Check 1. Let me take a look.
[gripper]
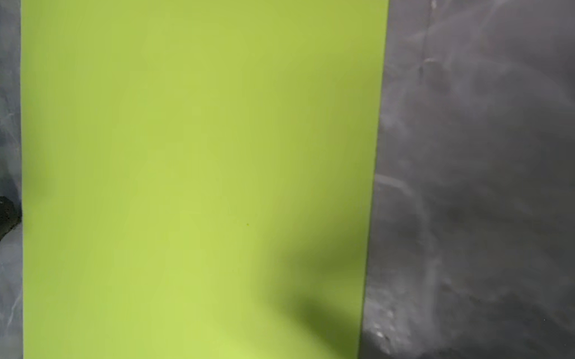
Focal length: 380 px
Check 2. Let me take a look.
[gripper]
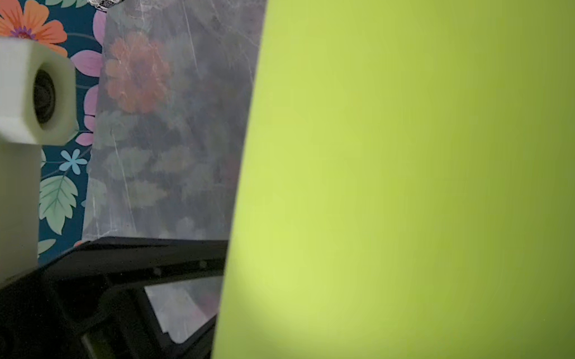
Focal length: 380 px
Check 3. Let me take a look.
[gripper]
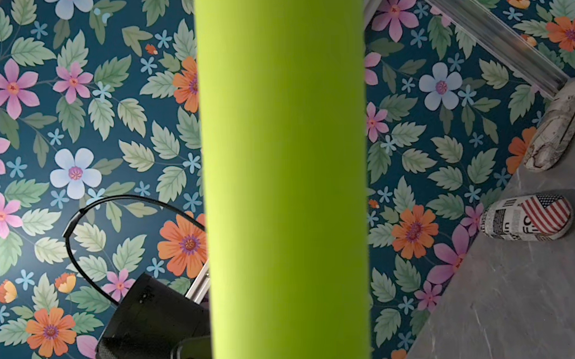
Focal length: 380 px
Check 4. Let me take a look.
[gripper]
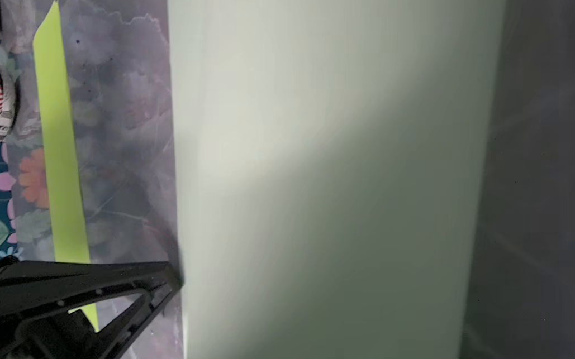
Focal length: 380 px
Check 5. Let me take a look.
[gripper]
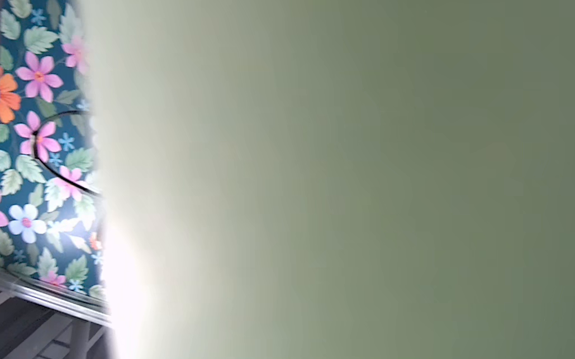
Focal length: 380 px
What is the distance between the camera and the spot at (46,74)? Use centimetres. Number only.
77.9

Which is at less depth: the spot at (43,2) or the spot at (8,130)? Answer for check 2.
spot at (8,130)

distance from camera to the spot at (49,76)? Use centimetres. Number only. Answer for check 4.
34.8

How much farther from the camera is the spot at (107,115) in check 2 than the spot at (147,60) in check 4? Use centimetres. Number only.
14.9

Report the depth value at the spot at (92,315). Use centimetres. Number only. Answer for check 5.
86.2

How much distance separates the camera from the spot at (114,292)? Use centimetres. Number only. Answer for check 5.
5.8

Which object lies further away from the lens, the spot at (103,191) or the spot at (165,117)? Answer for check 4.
spot at (103,191)

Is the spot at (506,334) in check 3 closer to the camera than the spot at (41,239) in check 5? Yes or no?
yes

